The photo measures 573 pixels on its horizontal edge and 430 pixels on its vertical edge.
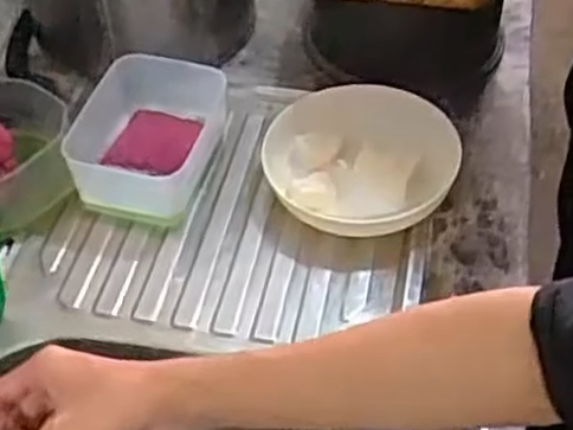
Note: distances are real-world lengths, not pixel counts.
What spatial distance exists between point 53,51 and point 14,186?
0.868 feet

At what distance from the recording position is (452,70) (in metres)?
1.061

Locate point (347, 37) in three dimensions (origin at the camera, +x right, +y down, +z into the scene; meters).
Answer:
(0.070, -0.204, 0.979)

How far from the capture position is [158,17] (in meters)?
0.985

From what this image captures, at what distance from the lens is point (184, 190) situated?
78.8cm

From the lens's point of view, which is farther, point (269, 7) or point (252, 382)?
point (269, 7)

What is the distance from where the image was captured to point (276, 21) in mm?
1077

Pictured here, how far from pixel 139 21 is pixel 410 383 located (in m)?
0.636

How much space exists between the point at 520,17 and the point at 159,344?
566 millimetres

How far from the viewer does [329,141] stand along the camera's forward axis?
2.799ft

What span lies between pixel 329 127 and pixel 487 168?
0.159m

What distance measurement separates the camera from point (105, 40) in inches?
40.04

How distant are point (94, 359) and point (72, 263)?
0.248 meters

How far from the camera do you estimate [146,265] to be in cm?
82.0

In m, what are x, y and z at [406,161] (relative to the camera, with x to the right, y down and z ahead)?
(0.119, -0.053, 0.851)

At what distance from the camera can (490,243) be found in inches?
31.29

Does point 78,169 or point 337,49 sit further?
point 337,49

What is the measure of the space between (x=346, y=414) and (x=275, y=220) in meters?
0.343

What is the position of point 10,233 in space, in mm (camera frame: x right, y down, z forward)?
(-254, 17, 805)

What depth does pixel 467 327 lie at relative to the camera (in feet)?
1.581

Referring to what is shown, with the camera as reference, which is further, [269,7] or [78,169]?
[269,7]

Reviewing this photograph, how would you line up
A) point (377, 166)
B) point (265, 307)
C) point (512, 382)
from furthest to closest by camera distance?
point (377, 166)
point (265, 307)
point (512, 382)

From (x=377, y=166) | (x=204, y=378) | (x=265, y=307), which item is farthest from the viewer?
(x=377, y=166)
